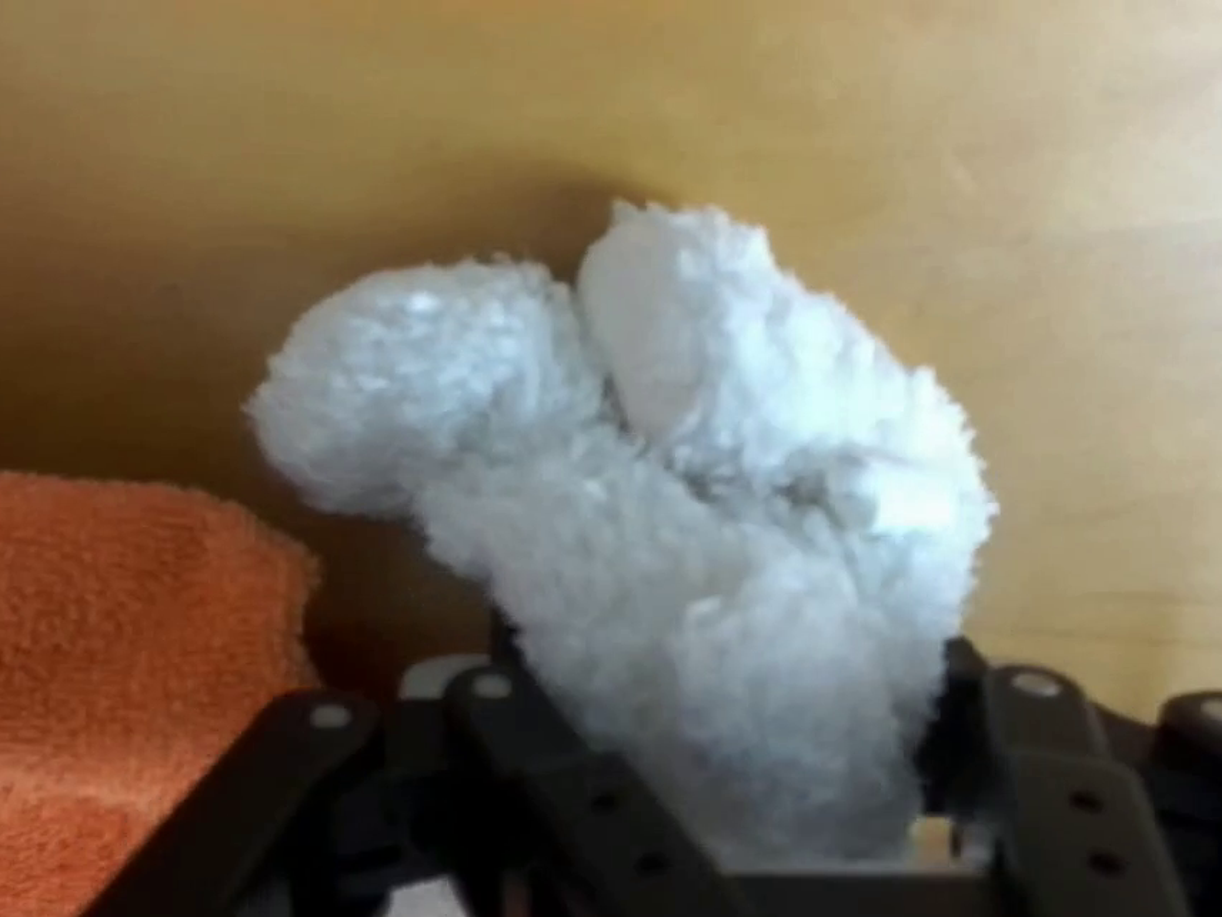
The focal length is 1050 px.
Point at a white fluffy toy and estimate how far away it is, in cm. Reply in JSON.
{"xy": [637, 527], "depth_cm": 13.2}
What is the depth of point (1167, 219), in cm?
14.8
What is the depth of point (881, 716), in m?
0.13
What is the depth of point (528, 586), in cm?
13.3
